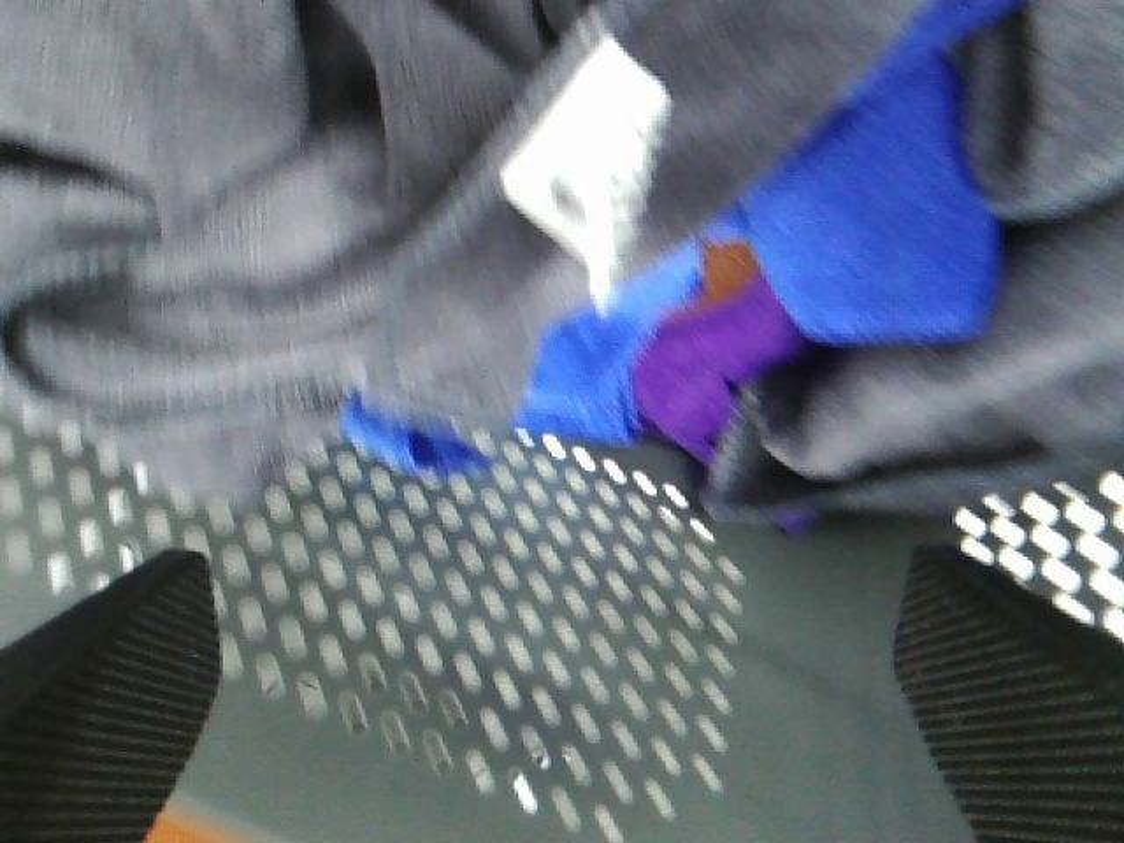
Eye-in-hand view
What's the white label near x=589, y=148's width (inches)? 1.0 in, roughly.
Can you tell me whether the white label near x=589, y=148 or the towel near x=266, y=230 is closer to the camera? Pretty sure it's the white label.
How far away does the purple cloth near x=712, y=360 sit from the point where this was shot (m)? Approximately 0.252 m.
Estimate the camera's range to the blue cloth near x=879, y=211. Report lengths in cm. Looks like 17.3 cm.
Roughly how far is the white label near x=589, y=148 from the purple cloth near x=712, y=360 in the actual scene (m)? approx 0.145 m
